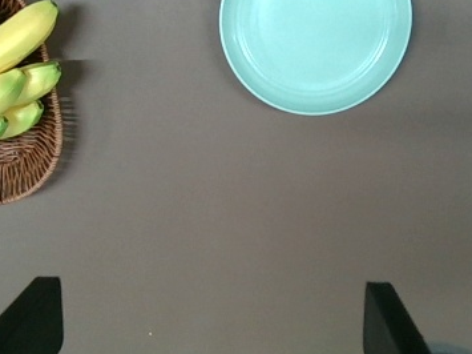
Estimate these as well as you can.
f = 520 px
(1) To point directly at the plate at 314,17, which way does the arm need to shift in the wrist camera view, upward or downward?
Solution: Up
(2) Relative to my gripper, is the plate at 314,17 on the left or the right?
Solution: Right
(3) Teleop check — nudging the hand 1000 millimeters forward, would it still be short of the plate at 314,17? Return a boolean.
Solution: False
